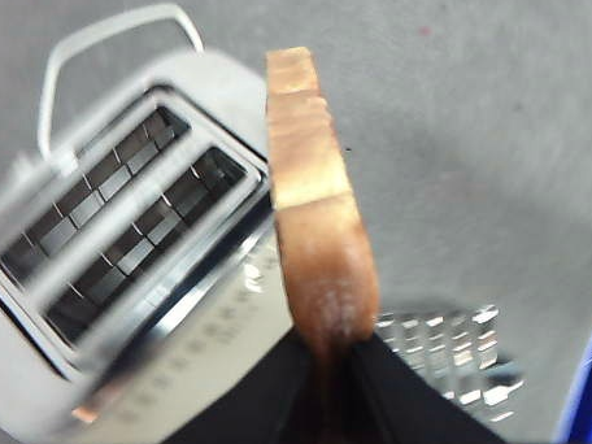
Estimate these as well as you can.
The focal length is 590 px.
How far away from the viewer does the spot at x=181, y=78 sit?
38.8 centimetres
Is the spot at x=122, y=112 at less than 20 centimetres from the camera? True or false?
False
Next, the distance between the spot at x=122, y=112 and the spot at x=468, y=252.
29.3 centimetres
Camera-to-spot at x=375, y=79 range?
58.4 centimetres
